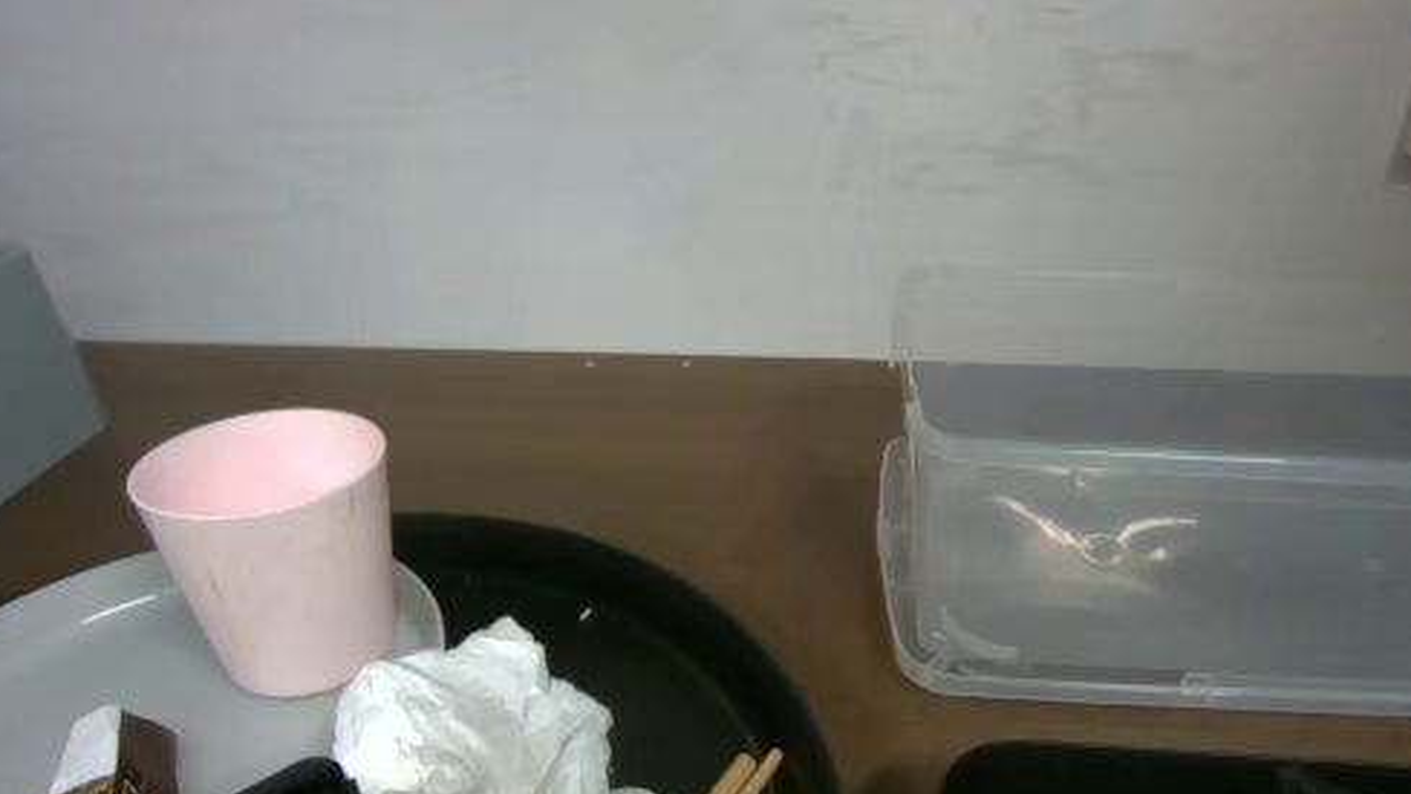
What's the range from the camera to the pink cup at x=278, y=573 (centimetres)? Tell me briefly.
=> The estimated depth of the pink cup at x=278, y=573 from the camera is 29.6 cm.
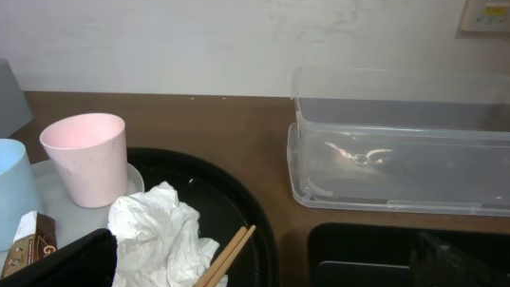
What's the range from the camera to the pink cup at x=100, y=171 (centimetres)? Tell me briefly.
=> The estimated depth of the pink cup at x=100, y=171 from the camera is 30.5 cm.
